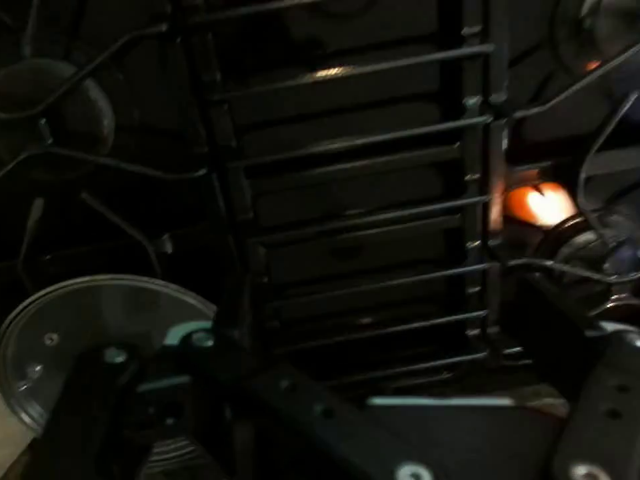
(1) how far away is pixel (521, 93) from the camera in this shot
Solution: ~0.410 m
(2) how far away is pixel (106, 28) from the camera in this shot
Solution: ~0.329 m
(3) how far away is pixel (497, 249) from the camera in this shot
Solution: ~0.442 m
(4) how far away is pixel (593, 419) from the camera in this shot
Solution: ~0.086 m
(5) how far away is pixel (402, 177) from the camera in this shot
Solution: ~0.416 m
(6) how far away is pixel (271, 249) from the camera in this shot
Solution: ~0.424 m
